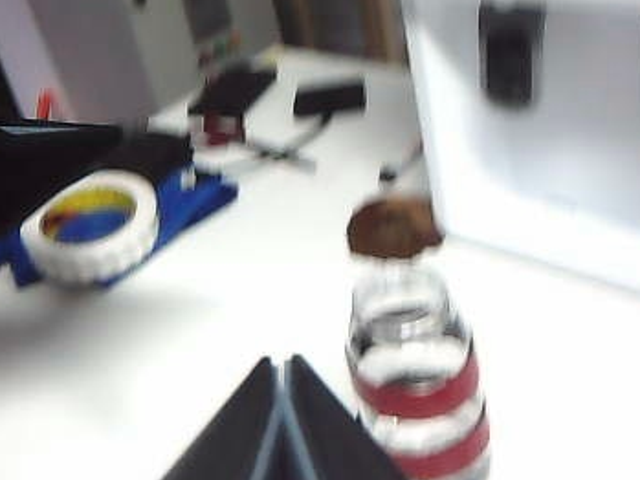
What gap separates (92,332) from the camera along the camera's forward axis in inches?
24.48

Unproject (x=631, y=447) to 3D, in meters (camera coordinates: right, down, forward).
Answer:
(0.163, 0.108, 0.464)

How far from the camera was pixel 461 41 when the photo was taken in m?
0.54

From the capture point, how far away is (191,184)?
0.73m

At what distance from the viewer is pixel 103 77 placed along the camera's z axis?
206.9cm

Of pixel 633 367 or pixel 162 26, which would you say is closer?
pixel 633 367

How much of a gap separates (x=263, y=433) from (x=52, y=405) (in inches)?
20.31

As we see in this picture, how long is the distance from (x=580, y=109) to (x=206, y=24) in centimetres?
167.7

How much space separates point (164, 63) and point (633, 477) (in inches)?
67.41

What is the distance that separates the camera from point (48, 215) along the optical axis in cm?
68.4

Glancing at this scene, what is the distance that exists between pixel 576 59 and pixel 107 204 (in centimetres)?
40.4

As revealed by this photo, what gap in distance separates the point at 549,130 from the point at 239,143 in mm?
357

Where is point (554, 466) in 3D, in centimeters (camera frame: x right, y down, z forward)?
(12.3, 11.8, 46.4)

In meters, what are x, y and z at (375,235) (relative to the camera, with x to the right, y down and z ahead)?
(0.043, -0.004, 0.659)

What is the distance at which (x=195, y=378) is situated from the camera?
22.15 inches

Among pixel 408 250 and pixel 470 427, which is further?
pixel 408 250

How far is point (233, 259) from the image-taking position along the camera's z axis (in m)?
0.67

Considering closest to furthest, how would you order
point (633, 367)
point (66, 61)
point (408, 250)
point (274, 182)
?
point (633, 367) → point (408, 250) → point (274, 182) → point (66, 61)

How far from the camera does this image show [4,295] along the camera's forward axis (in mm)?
681

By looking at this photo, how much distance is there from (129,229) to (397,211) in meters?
0.21

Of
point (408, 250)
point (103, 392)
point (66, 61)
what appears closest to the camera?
point (103, 392)

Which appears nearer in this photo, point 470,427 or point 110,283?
point 470,427

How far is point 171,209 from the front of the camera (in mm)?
710
